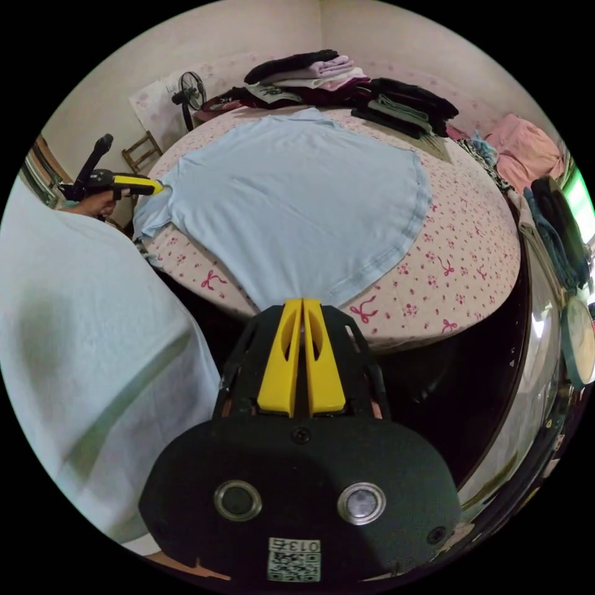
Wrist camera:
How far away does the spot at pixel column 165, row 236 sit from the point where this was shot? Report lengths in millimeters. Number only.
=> 249
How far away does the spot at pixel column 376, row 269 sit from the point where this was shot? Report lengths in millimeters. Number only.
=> 203
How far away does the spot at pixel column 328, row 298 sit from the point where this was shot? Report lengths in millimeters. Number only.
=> 195
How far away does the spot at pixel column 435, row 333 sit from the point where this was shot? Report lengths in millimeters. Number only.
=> 176
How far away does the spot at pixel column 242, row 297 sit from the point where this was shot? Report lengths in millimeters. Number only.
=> 204
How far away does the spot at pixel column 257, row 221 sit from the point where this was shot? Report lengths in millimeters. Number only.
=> 234
